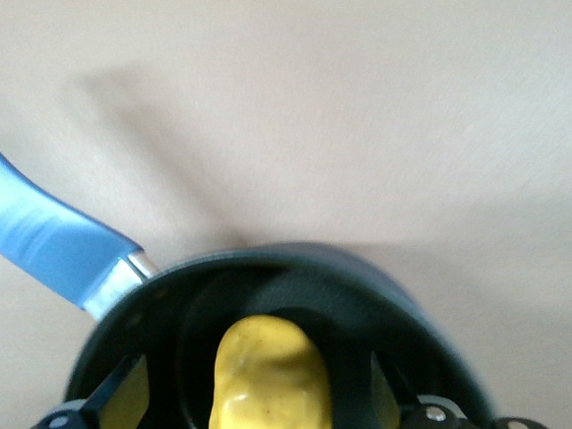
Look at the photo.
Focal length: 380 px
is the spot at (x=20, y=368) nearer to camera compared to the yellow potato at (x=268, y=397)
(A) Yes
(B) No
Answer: (B)
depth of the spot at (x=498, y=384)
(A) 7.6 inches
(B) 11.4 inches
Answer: (A)
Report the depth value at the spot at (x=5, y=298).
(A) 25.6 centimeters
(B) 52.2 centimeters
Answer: (A)
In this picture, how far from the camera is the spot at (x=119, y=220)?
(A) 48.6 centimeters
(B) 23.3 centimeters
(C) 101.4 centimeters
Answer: (B)
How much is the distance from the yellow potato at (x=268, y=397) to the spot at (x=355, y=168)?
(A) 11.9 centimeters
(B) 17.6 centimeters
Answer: (A)
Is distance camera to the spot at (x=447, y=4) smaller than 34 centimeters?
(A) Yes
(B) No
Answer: (A)
